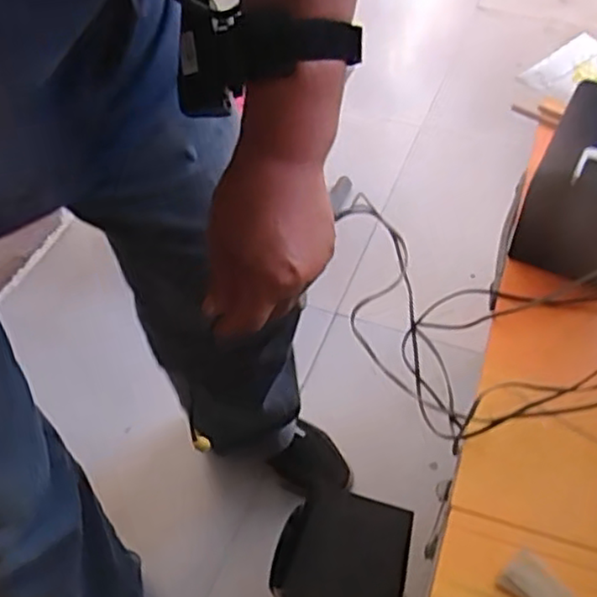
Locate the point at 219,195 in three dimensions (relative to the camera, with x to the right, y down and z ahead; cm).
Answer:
(-4.8, -6.4, 43.9)

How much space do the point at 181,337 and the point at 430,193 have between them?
1.29 meters

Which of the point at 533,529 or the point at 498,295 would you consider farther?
the point at 498,295

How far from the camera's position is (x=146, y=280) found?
715 millimetres

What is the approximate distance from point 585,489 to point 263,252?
271 mm

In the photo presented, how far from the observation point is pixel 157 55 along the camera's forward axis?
1.624 feet

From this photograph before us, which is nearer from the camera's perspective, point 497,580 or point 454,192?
point 497,580

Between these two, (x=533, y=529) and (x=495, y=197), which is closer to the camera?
(x=533, y=529)

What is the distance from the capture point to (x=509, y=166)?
5.430ft

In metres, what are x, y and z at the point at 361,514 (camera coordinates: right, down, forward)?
(0.069, 0.231, 0.697)

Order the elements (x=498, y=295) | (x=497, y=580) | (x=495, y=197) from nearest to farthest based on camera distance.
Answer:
(x=497, y=580) < (x=498, y=295) < (x=495, y=197)

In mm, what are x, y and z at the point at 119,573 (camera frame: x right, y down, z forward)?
(-209, 327, 795)

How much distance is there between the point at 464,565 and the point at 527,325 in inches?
8.23

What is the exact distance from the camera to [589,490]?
1.442 ft

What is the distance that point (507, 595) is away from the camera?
1.285ft

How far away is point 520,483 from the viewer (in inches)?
17.58

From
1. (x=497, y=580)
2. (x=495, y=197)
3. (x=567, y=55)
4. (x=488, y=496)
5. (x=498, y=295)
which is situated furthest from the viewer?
(x=495, y=197)

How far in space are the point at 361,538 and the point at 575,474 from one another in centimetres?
29.4

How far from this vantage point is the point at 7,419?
1.751 ft

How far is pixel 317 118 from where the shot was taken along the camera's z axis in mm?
410

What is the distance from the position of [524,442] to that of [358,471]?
25.20 inches

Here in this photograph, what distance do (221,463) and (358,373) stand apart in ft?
0.93

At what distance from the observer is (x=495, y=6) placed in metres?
1.94
